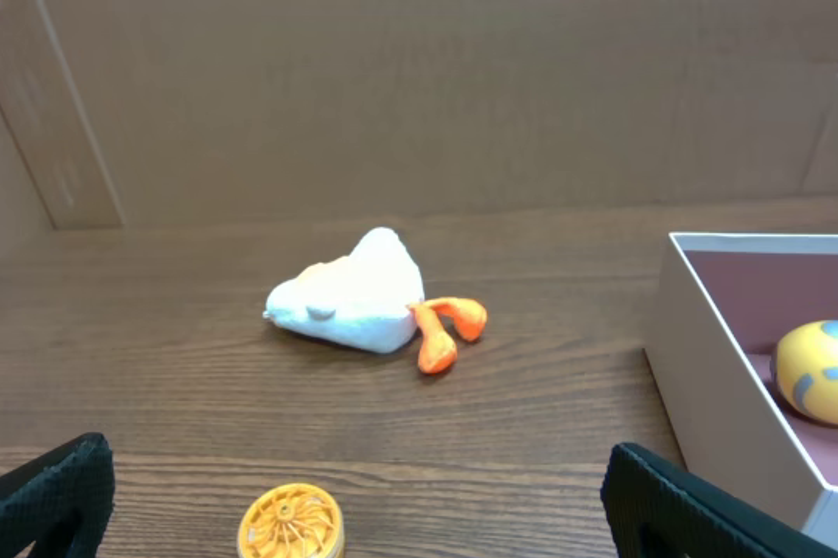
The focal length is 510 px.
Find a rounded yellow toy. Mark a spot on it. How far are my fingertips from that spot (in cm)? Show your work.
Where the fingertips would meet: at (357, 460), depth ≈ 9.5 cm
Rounded yellow toy: at (815, 359), depth ≈ 27.2 cm
Ahead = object depth − fingertip depth = 27.2 − 9.5 = 17.7 cm
Right of the fingertips ≈ 24.8 cm
Down from the fingertips ≈ 0.9 cm
Straight-line distance = √(ahead² + right² + down²) = √(17.7² + 24.8² + 0.9²) = 30.5 cm
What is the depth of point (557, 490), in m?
0.273
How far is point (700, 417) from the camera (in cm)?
25.6
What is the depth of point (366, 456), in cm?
30.6
